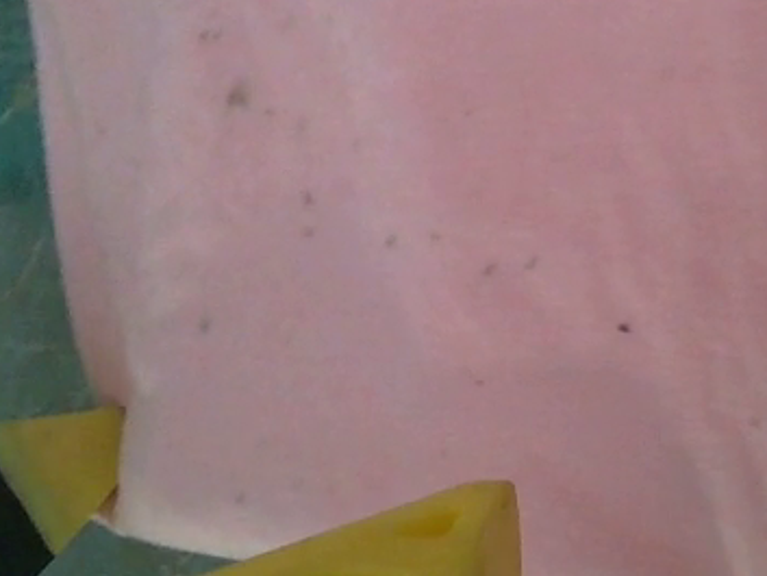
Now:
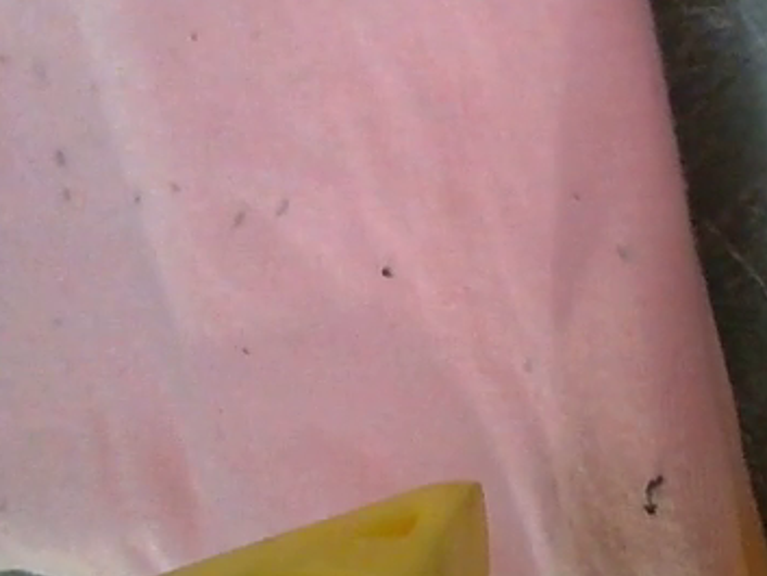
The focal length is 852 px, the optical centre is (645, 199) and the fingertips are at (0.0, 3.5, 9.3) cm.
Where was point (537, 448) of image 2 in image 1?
[754, 494]
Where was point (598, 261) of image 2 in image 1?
out of view
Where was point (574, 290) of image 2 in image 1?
out of view
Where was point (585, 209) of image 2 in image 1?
out of view
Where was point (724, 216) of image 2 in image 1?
out of view
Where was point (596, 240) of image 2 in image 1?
out of view
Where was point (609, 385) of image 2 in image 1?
out of view
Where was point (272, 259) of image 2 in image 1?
[515, 306]
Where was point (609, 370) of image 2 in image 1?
out of view
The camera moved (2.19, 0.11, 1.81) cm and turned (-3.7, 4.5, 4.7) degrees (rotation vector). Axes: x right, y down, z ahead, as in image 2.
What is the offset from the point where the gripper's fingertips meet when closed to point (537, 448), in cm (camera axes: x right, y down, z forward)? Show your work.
Same point in image 1: (754, 494)
Lens distortion: small
Without the rotation = (754, 494) rotated by (3.7, -4.5, -4.7) degrees = (706, 425)
Shift in x = 706 − 537 = 169 px
Pixels from centre = 706 − 645 = 61 px
Depth = (focal length × move right − pixels from centre × move ahead) / shift = (852 × 2.19 − 61 × 1.81) / 169 = (1865.88 − 110.41) / 169 = 1755.47 / 169 = 10.4 cm
Right of the camera = (x − centre x) × depth / focal length = (537 − 645) × 10.4 / 852 = -1.3 cm
Down from the camera = (y − centre y) × depth / focal length = (448 − 199) × 10.4 / 852 = 3.0 cm
Offset = (right, down, depth) − fingertips = (-1.3, 3.0, 10.4) − (0.0, 3.5, 9.3) = (-1.3, -0.5, 1.1) cm
Would closing now pinch that exact spot? maybe
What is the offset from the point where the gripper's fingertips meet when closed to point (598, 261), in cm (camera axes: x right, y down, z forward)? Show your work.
Same point in image 1: out of view, so can't triangulate
Estimated depth ≈ 9.2 cm
Right of the camera = (x − centre x) × depth / focal length = (598 − 645) × 9.2 / 852 = -0.5 cm
Down from the camera = (y − centre y) × depth / focal length = (261 − 199) × 9.2 / 852 = 0.7 cm
Offset = (right, down, depth) − fingertips = (-0.5, 0.7, 9.2) − (0.0, 3.5, 9.3) = (-0.5, -2.8, -0.1) cm
Would closing now pinch that exact spot? no
